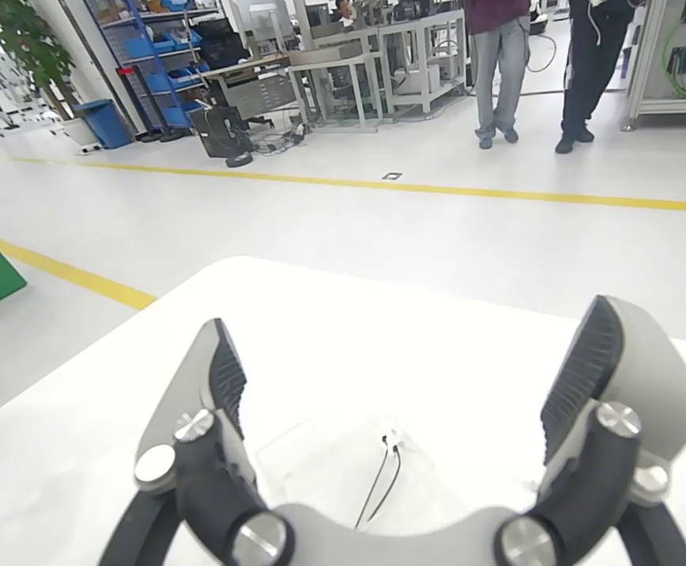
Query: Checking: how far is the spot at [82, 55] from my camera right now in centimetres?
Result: 440.0 cm from the camera.
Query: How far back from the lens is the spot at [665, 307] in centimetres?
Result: 105.5 cm or so.
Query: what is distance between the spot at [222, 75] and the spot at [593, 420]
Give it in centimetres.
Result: Roughly 436.6 cm in a straight line.
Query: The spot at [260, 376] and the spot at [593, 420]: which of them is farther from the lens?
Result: The spot at [260, 376] is the farther one.
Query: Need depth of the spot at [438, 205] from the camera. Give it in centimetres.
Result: Estimated at 204.5 cm.
